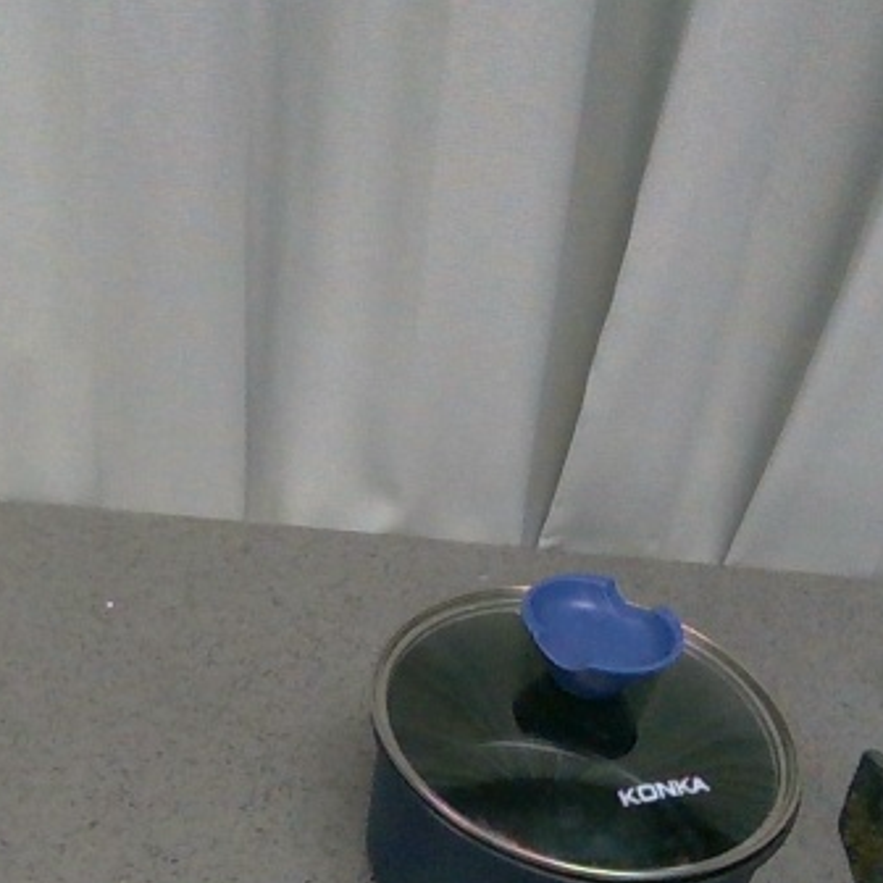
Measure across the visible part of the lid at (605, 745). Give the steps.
Actual span ≈ 16.6 cm
Endpoints: (375, 693), (798, 789)
Span in pixels = √((798 - 375)² + (789 - 693)²) = 434 px
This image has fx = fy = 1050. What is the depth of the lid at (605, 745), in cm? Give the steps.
Depth = focal length · actual span / span in pixels = 1050 · 16.6 / 434 = 40.2 cm
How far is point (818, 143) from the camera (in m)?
0.567
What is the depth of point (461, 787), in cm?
38.8
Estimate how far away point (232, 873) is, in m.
0.457
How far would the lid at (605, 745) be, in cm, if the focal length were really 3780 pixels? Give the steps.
Depth = focal length · actual span / span in pixels = 3780 · 16.6 / 434 = 144.6 cm
